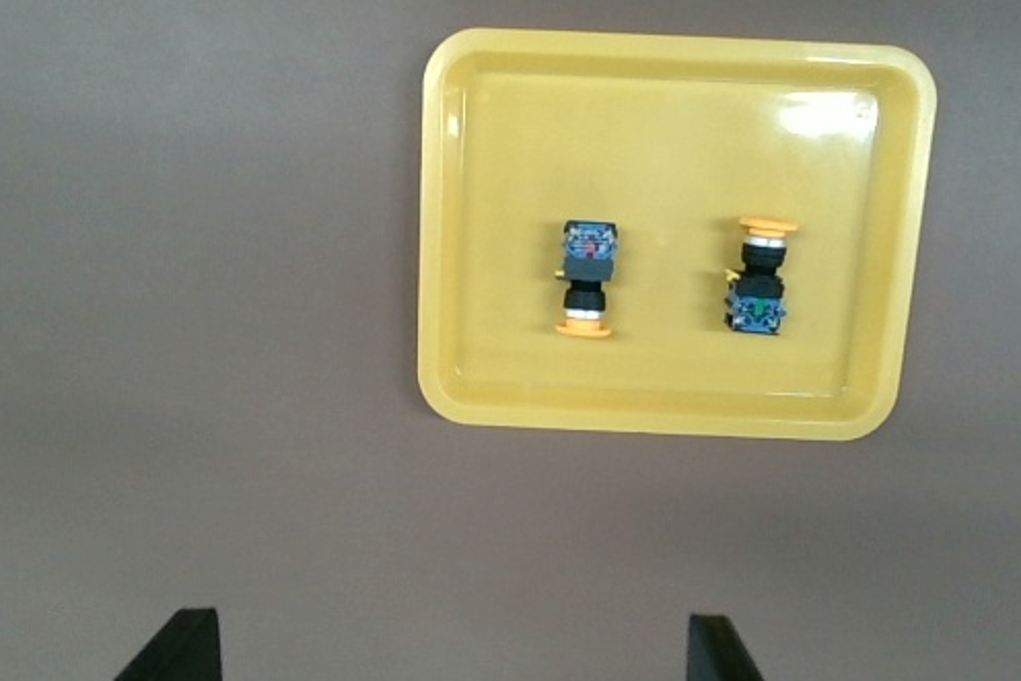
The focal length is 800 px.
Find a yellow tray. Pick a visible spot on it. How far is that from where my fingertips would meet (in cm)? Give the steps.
Where the fingertips would meet: pixel (461, 632), depth ≈ 16.4 cm
Yellow tray: pixel (674, 50), depth ≈ 51.8 cm
Ahead = object depth - fingertip depth = 51.8 - 16.4 = 35.4 cm
Right of the fingertips ≈ 11.5 cm
Down from the fingertips ≈ -25.0 cm
Distance = √(ahead² + right² + down²) = √(35.4² + 11.5² + (-25.0)²) = 44.8 cm
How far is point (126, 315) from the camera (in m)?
0.577
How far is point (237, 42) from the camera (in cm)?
54.0
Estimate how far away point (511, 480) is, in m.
0.594
